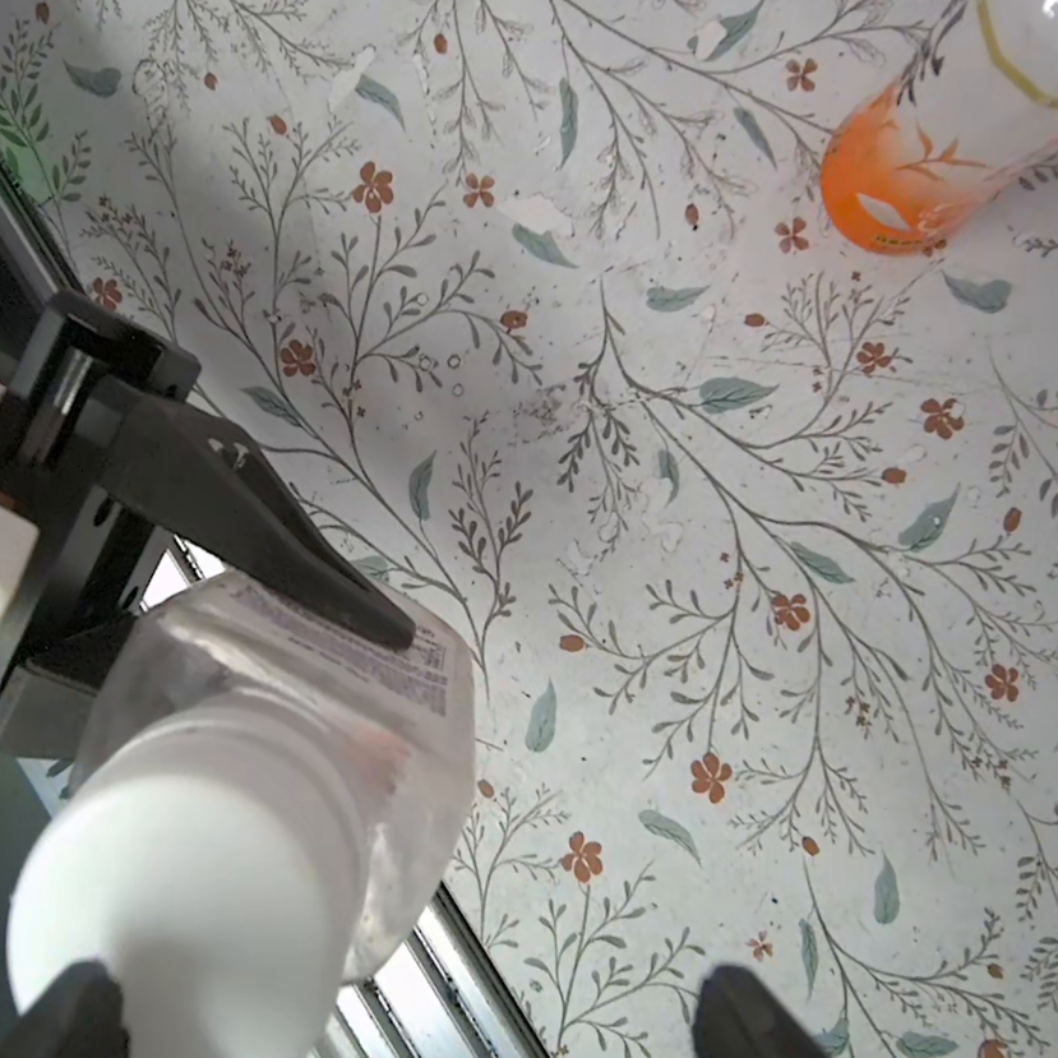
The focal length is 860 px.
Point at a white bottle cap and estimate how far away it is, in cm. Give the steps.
Location: (194, 864)
Opposite edges: (80, 788), (321, 1029)
Apparent span = √((321 - 80)² + (1029 - 788)²) = 341 px
True span ≈ 3.7 cm
Distance = focal length · true span / apparent span = 860 · 3.7 / 341 = 9.3 cm
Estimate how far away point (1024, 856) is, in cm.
35.2
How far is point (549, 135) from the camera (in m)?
0.369
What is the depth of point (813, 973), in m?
0.361
